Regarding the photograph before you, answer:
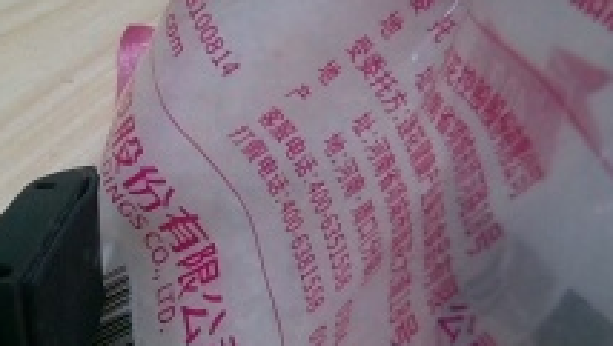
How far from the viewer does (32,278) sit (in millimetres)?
67

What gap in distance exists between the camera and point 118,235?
0.089 metres

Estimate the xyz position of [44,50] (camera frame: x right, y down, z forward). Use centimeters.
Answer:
(-7.6, -3.6, 17.5)

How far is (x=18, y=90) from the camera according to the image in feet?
0.541

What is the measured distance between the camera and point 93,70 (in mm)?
174

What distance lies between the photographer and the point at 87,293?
80 mm

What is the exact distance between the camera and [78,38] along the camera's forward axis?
0.180m

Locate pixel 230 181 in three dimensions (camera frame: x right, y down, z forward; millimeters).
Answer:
(-11, 1, 86)

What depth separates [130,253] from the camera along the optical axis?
87 millimetres

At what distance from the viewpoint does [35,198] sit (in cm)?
8.1

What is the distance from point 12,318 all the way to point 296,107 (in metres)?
0.046

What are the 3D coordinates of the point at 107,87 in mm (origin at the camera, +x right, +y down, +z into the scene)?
(-56, -24, 171)

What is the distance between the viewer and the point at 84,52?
0.581 feet
